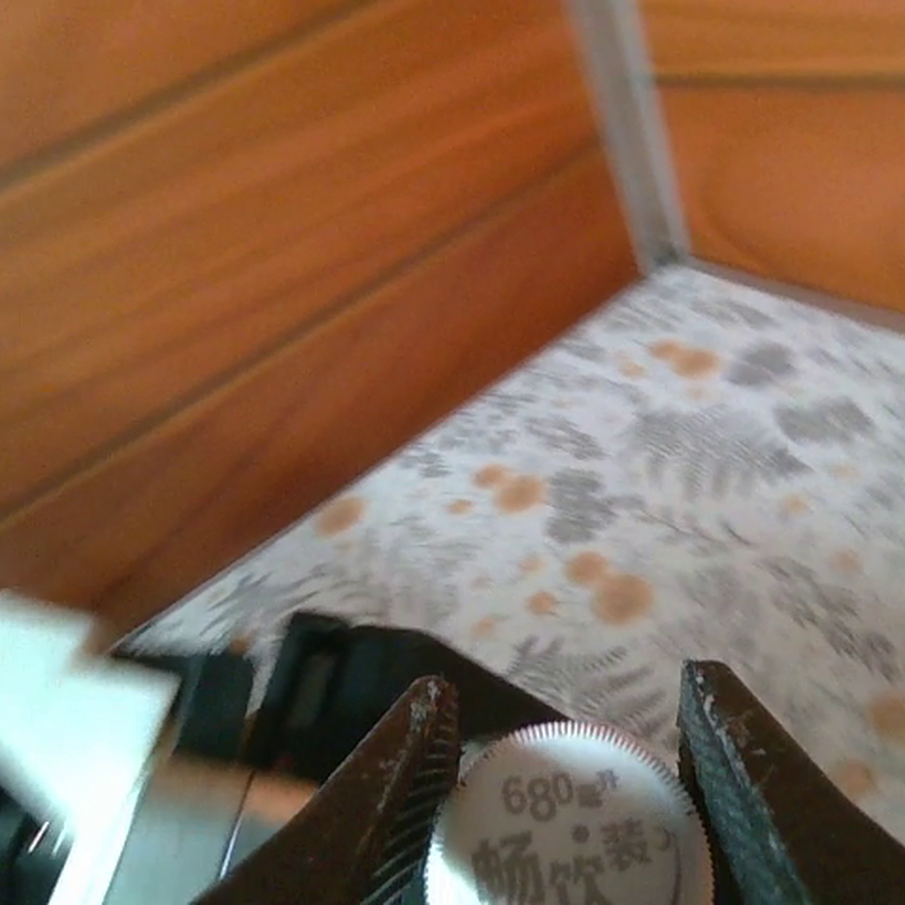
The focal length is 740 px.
The whitish ribbed cap is located 3.3 cm from the end effector's fingertips.
